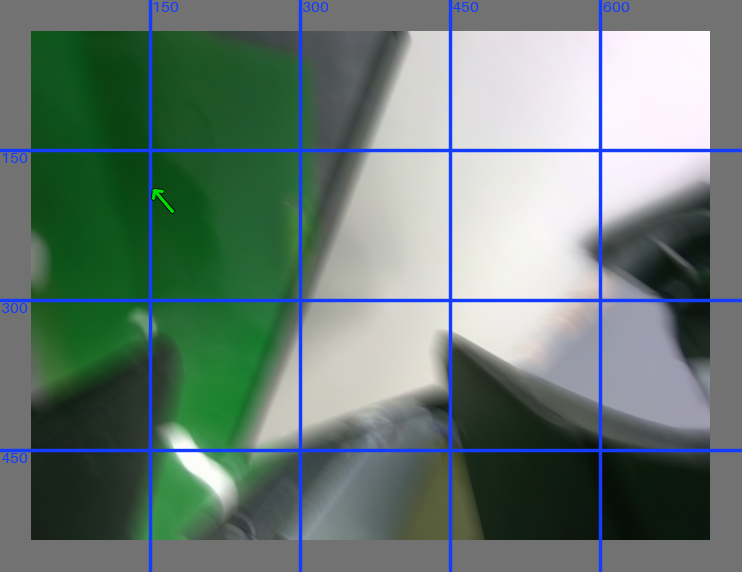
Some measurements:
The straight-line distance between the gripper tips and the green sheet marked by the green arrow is 0.156 m.
